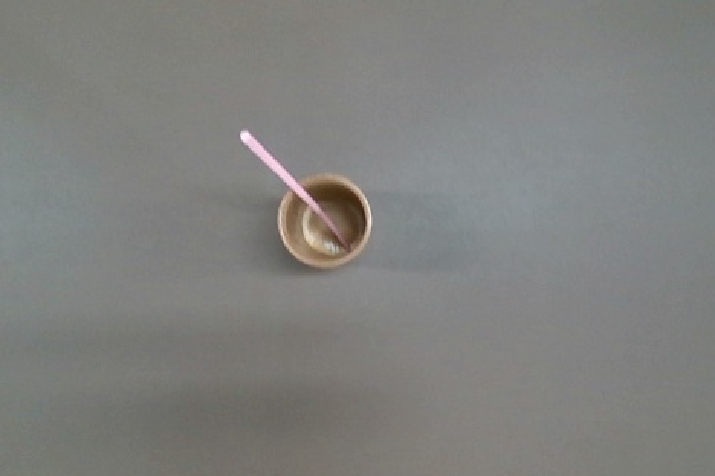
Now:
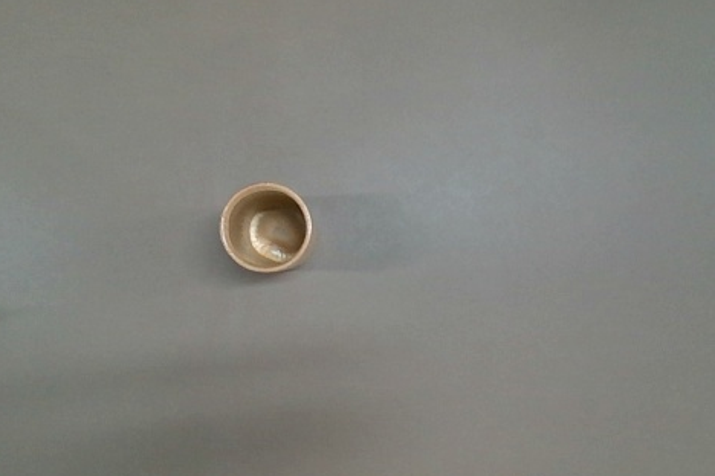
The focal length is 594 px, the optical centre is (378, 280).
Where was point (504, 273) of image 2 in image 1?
[557, 288]
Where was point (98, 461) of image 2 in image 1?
[127, 441]
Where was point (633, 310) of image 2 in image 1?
[687, 338]
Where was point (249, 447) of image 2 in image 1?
[280, 441]
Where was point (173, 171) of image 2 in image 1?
[228, 154]
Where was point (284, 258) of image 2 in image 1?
[338, 253]
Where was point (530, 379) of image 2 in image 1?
[573, 399]
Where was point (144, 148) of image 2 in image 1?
[200, 129]
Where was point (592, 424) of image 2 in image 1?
[632, 451]
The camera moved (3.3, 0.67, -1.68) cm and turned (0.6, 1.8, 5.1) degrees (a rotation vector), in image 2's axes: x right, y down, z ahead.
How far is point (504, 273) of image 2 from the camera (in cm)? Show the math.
Same point in image 1: (557, 288)
Lens distortion: small
Corrected for the turn = (557, 288) rotated by (-0.6, -1.8, -5.1) degrees = (537, 279)
Shift in x = 537 − 504 = 33 px
Pixels from centre = 537 − 378 = 159 px
Depth = (focal length × move right − pixels from centre × move ahead) / shift = (594 × 3.3 − 159 × (-1.68)) / 33 = (1960.2 − (-267.12)) / 33 = 2227.32 / 33 = 67.5 cm
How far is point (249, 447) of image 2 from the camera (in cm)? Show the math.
Same point in image 1: (280, 441)
Lens distortion: small
Corrected for the turn = (280, 441) rotated by (-0.6, -1.8, -5.1) degrees = (276, 458)
Shift in x = 276 − 249 = 27 px
Pixels from centre = 276 − 378 = -102 px
Depth = (focal length × move right − pixels from centre × move ahead) / shift = (594 × 3.3 − (-102) × (-1.68)) / 27 = (1960.2 − 171.36) / 27 = 1788.84 / 27 = 66.3 cm
